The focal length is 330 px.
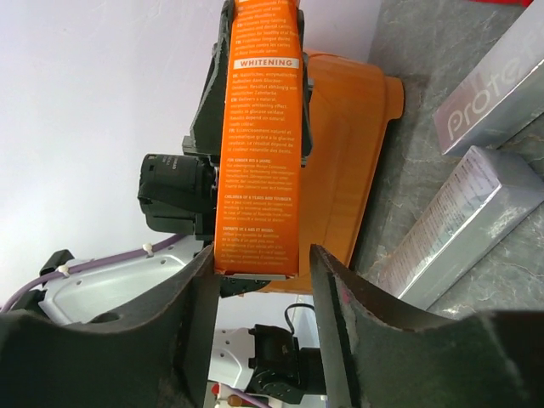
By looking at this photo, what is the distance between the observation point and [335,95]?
0.391m

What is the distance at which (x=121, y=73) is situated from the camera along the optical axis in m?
0.596

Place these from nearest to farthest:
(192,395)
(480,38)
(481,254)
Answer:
(192,395)
(481,254)
(480,38)

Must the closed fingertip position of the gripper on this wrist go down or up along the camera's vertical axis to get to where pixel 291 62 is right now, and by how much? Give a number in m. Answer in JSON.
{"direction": "up", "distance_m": 0.079}

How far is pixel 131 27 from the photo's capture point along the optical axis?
570mm

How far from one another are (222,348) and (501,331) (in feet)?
1.450

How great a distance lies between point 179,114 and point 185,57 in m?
0.102

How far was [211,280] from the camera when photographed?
0.119 metres

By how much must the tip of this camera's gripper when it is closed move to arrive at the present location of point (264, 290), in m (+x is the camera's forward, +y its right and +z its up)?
(0.343, -0.007, -0.106)

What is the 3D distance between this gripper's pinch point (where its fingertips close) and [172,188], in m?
0.159

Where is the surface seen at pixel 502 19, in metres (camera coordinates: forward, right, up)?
(0.269, 0.190, 0.152)

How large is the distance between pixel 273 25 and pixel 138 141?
569mm

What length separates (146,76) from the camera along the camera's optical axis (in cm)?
60.2

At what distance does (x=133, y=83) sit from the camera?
1.985 ft

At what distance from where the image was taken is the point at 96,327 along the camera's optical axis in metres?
0.062

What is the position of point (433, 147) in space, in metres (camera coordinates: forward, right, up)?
(0.344, 0.169, 0.060)

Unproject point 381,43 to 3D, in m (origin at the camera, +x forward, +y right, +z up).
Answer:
(0.502, 0.169, 0.245)

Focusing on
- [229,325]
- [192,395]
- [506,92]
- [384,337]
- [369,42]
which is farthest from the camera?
[229,325]

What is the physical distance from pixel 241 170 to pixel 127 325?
0.261ft

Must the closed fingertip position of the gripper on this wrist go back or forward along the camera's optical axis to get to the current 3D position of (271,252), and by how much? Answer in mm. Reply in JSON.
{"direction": "back", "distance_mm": 23}

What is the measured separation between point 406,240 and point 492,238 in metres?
0.074

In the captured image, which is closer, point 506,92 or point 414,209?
point 506,92

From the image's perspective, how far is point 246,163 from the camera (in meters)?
0.132

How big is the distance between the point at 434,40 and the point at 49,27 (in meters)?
0.600

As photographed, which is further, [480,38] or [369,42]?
[369,42]

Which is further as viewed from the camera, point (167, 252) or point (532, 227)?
point (167, 252)

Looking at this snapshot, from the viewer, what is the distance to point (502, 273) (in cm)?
24.2
